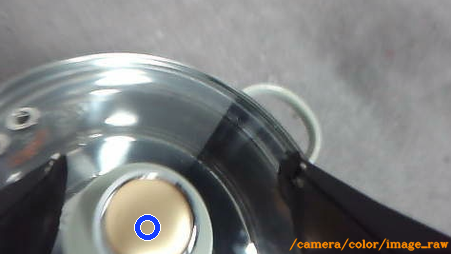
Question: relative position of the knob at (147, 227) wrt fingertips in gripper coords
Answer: 1.2 cm to the left, then 5.3 cm down, then 3.7 cm forward

